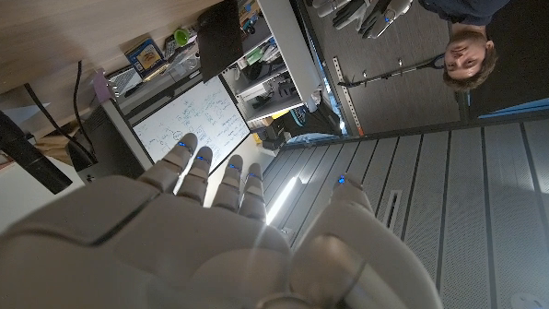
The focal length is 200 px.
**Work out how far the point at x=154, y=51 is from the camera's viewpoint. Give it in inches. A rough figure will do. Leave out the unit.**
24

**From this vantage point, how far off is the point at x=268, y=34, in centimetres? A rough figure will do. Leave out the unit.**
174

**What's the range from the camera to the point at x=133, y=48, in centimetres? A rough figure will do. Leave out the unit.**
58

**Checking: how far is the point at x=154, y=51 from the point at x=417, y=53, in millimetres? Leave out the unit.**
1789

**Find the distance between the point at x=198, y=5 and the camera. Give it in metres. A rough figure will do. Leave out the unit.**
0.51

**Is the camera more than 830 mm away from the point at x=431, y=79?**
yes

